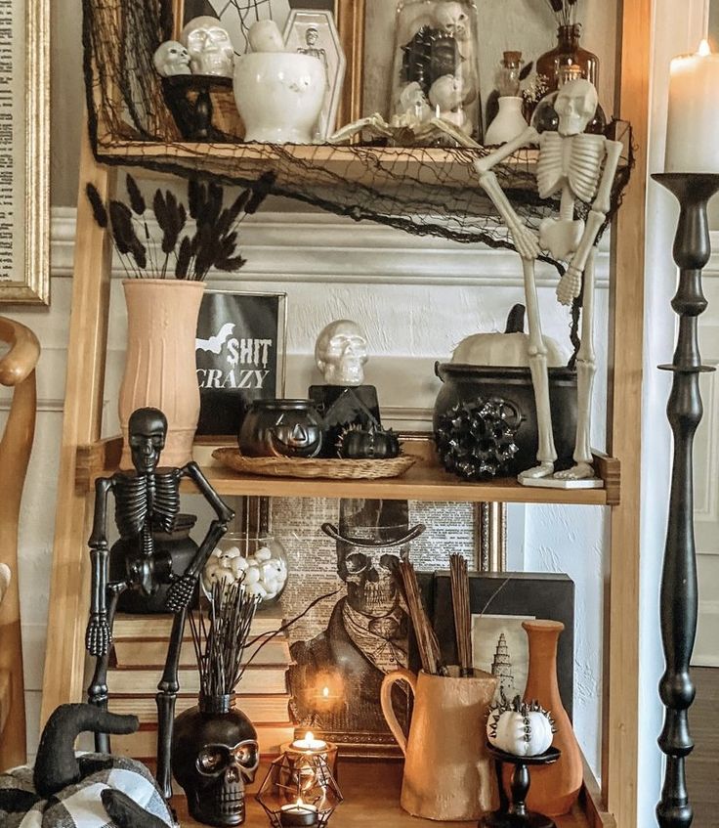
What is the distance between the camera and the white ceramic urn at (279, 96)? 165.9 cm
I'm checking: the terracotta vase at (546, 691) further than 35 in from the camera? yep
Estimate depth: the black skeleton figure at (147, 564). 160.7 cm
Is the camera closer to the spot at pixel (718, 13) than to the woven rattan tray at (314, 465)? nope
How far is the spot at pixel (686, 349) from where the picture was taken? 164.5 cm
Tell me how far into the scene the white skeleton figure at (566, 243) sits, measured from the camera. 163.7 cm
